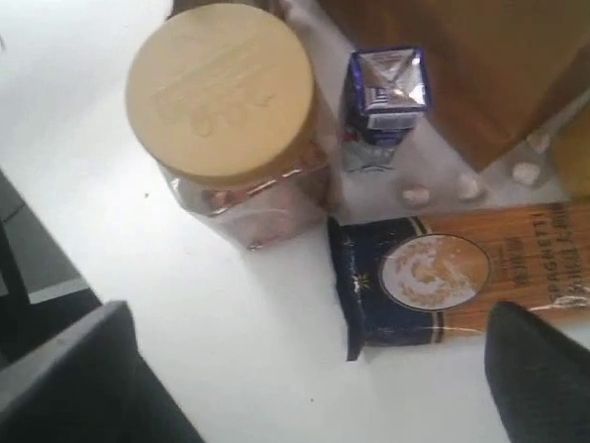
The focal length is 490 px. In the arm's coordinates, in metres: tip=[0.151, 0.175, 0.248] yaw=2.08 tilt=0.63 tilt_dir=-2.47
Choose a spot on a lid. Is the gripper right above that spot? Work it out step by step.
Lid: pixel (221, 91)
Going straight down, the gripper lands at: (337, 347)
Offset right in the picture ≈ -0.050 m
Offset up in the picture ≈ 0.116 m
Picture right, in the arm's axes = (cos(yaw), sin(yaw)) = (cos(2.08), sin(2.08)) = (-0.487, 0.873)
Picture up, in the arm's axes = (-sin(yaw), cos(yaw)) = (-0.873, -0.487)
Move = offset right · picture right + offset up · picture up = -0.050 · (-0.487, 0.873) + 0.116 · (-0.873, -0.487) = (-0.077, -0.100) m
Goal = tip + move = (0.151, 0.175) + (-0.077, -0.100) = (0.074, 0.075) m
Distance to move = √((-0.077)² + (-0.100)²) = 0.126 m
Lined up (within 0.02 m)? 0.126 ≥ 0.02, so no
